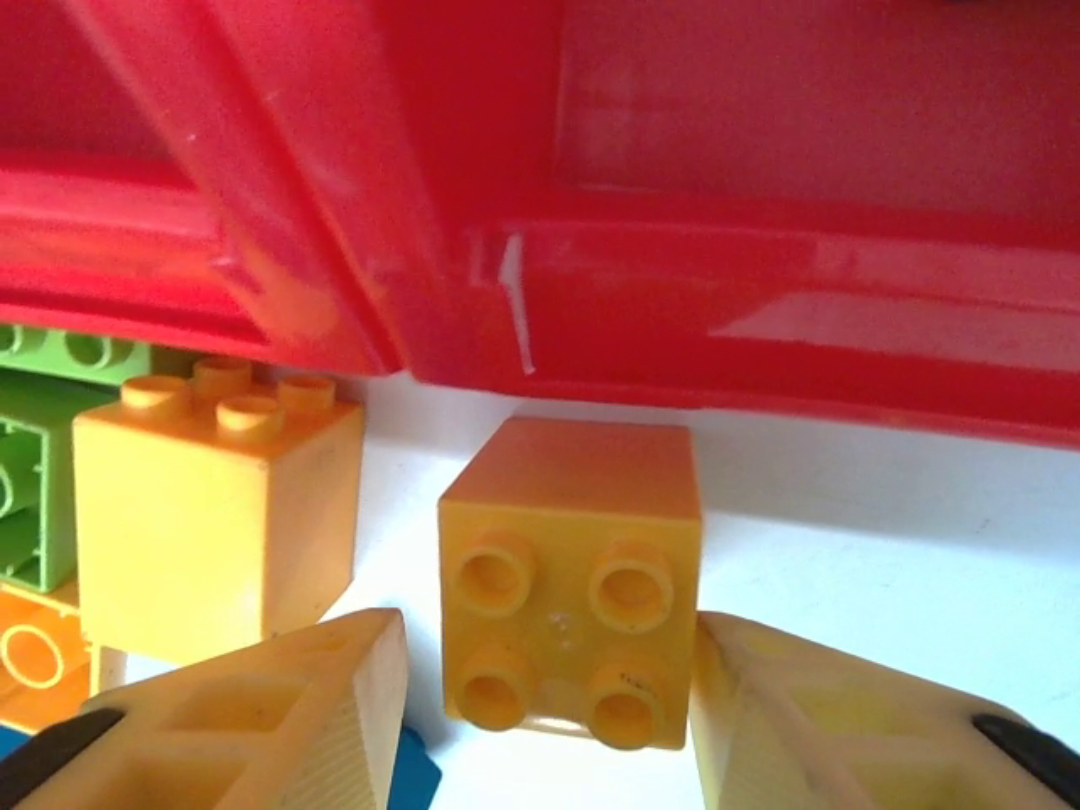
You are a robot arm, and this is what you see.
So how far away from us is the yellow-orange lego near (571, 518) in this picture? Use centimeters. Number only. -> 7.9
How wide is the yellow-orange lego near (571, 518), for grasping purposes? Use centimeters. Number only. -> 3.1
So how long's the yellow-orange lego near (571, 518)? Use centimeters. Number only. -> 4.6
